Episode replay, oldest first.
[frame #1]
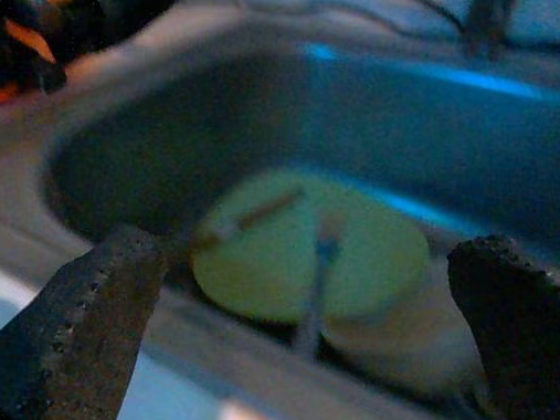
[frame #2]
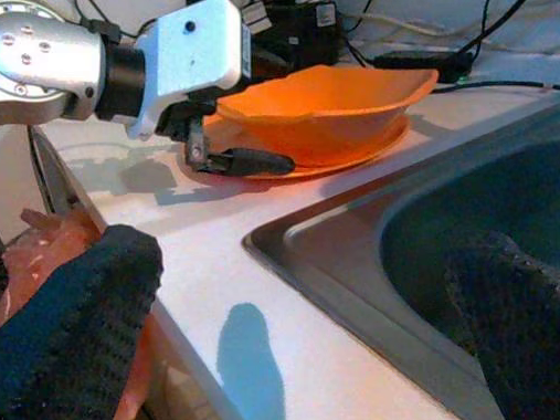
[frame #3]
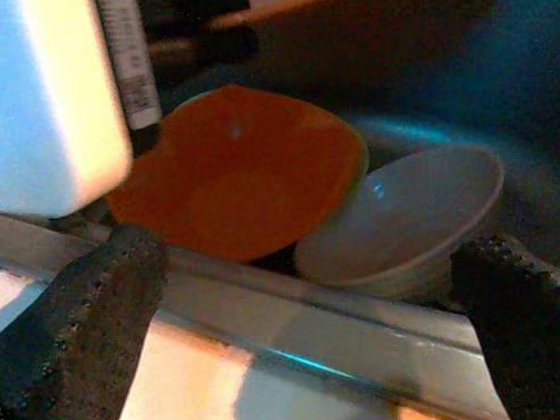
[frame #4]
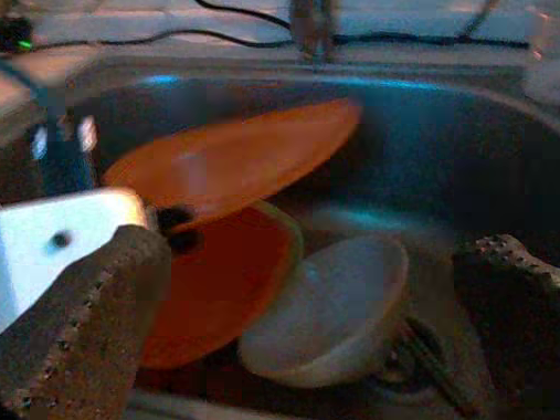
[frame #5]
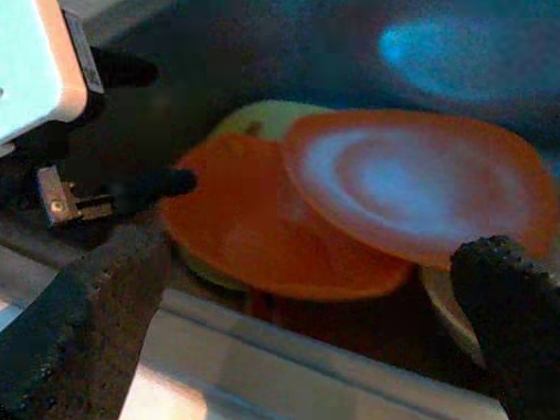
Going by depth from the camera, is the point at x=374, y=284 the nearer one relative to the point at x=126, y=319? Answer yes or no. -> No.
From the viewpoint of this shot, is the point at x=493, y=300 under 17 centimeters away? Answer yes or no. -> Yes.
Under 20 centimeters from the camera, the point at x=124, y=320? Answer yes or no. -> Yes.
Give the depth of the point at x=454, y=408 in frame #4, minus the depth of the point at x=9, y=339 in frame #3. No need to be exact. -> 29 centimeters.
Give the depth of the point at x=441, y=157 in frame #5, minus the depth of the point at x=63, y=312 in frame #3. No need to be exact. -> 27 centimeters.
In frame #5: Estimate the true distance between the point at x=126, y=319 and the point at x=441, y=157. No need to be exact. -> 30 centimeters.
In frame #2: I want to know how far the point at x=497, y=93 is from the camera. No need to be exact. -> 54 centimeters.
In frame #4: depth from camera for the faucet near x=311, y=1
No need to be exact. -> 41 centimeters.
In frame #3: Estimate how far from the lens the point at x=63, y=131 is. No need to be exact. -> 6 centimeters.
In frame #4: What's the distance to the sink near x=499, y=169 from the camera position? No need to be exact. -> 38 centimeters.
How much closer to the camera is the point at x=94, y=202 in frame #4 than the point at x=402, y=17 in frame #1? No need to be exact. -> 35 centimeters.
